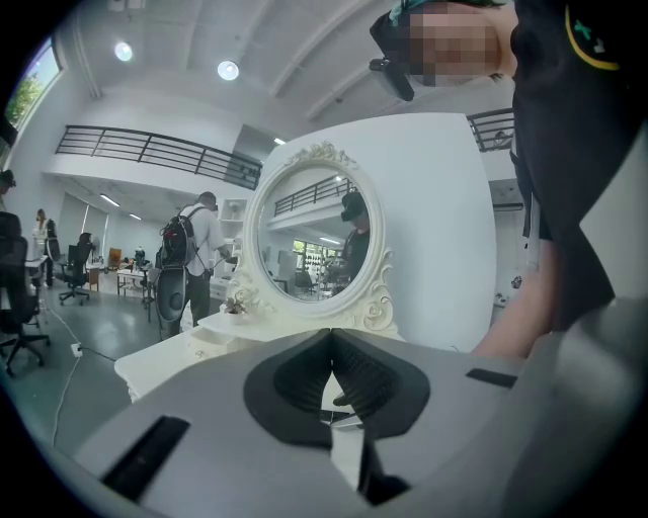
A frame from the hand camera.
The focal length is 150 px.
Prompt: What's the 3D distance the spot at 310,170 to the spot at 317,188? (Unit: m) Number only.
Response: 0.1

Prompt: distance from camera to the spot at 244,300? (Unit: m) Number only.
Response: 0.5

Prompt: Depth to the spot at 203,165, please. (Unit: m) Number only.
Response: 2.8

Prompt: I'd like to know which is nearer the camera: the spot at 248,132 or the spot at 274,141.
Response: spot at 248,132

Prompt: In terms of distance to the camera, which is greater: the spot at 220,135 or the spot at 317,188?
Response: spot at 220,135

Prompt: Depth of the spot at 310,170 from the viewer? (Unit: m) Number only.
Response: 0.6

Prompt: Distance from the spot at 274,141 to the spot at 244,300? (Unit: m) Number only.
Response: 5.8

